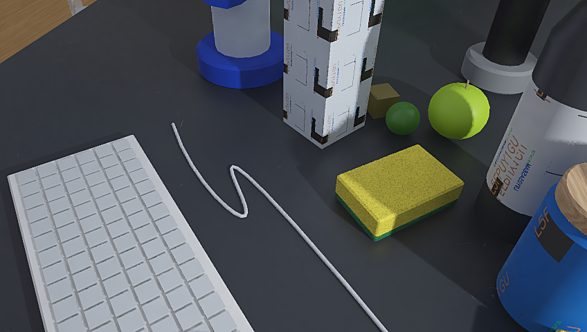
| nearer to lens (the sponge near 397,191 / the ball near 402,118) | The sponge. |
| the keyboard near 115,248 depth from viewpoint | 0.373 m. |
| the cube near 381,99 z distance from camera | 0.526 m. |
| the spot at 500,218 depth | 0.395 m. |
